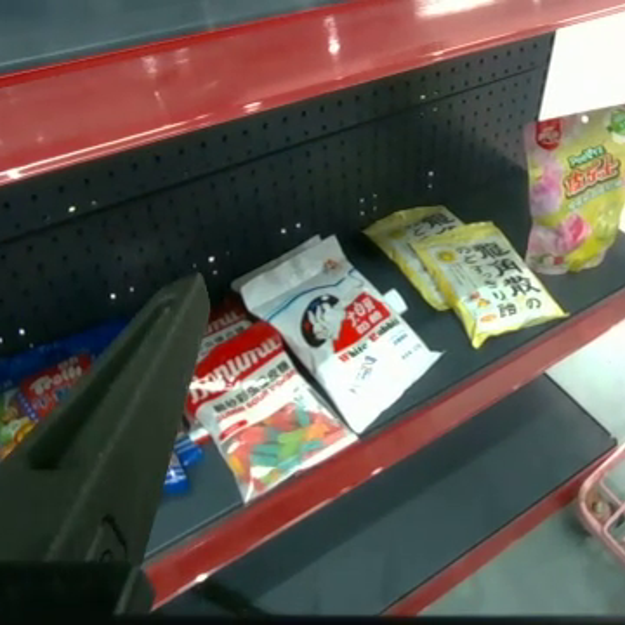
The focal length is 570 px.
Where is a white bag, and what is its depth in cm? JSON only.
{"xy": [337, 330], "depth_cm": 63.1}
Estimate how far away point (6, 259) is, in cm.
56.0
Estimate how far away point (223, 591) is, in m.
0.849
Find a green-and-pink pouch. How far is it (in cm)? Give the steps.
Position in the image: (582, 183)
Edge pixels: (587, 111), (587, 268)
Apparent span = 268 - 111 = 157 px
True span: about 19.9 cm
Distance from the camera = focal length * true span / apparent span = 570 * 19.9 / 157 = 72.2 cm
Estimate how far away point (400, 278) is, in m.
0.743
